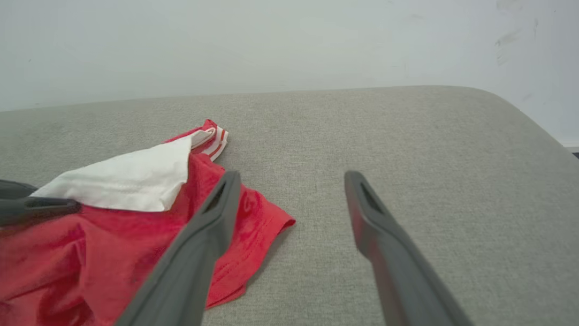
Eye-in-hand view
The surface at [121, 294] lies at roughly 15.6 centimetres from the camera.
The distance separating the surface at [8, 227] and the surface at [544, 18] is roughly 83.5 centimetres.
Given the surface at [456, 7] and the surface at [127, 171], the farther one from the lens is the surface at [456, 7].
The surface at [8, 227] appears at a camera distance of 15.5 centimetres.
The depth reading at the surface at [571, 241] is 21.1 centimetres.
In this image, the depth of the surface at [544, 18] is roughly 49.6 centimetres.
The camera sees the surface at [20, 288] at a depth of 14.7 centimetres.
